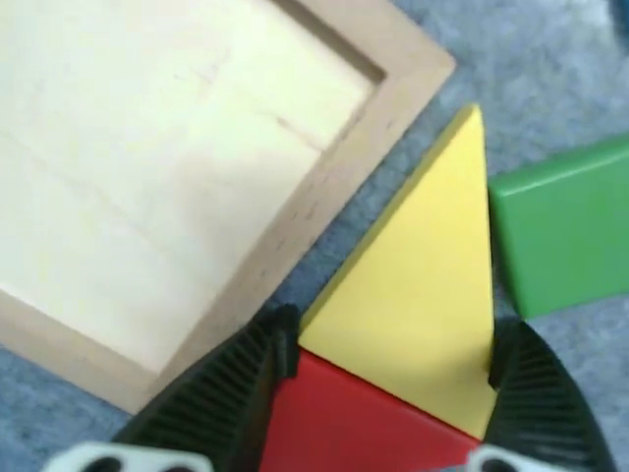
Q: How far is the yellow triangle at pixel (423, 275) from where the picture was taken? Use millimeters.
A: 104 mm
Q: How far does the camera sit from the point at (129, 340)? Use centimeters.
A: 12.3 cm
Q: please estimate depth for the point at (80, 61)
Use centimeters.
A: 9.4 cm
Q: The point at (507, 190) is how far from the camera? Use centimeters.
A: 9.6 cm
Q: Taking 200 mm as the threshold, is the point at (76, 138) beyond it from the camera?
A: no
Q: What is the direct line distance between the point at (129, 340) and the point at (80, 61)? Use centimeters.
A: 7.2 cm
